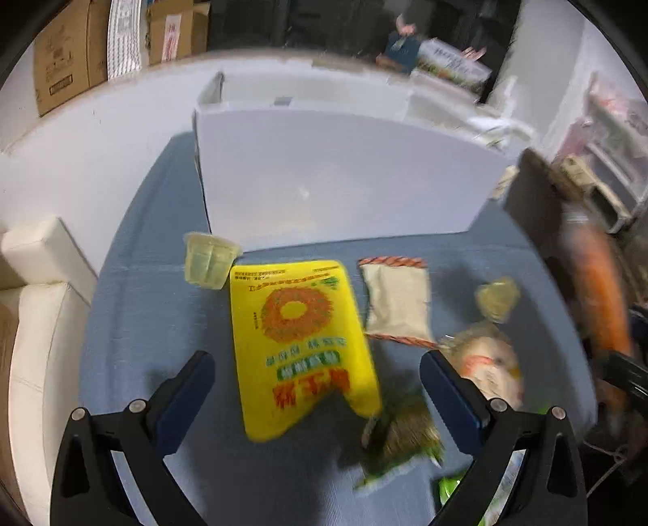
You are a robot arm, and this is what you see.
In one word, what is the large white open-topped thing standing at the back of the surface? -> Box
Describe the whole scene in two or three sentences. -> A wide-angle view looks over a blue-grey surface with assorted small packages and small translucent cups in front of a white open box. Dark gripper jaws come in from the bottom left and bottom right. Cardboard boxes stand in the background at the top left, and part of a cream padded seat is visible at the left edge.
I want to know how far the yellow packet @ 300,344 is from the jelly cup @ 209,261. -> 3.3 inches.
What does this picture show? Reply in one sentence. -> Two dark gripper jaws reach over a blue-grey surface holding several small packets, little plastic cups and a large white box.
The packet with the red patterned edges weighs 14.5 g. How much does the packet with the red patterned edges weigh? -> It weighs 14.5 g.
Estimate, in the real 3D scene, the distance from the green packet @ 399,441 to the blue desk @ 162,324. -> 6.5 inches.
